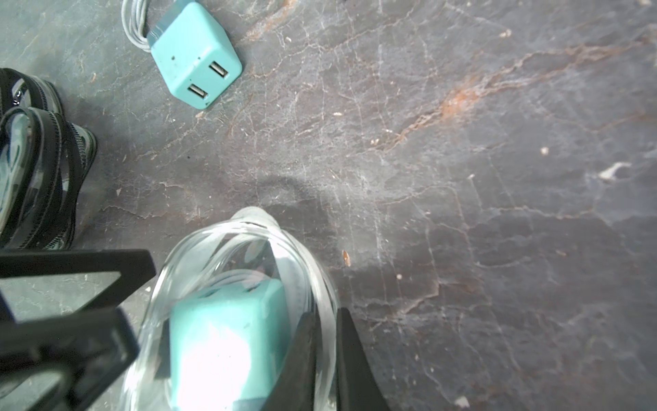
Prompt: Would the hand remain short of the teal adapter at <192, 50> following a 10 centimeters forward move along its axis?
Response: Nope.

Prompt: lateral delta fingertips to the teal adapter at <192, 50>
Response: Best guess: 2.8 inches to the left.

